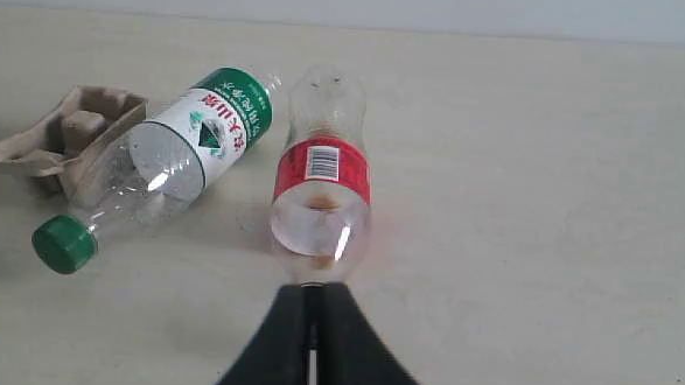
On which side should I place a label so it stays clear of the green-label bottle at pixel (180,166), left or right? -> right
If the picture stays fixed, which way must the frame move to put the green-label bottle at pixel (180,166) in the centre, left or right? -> left
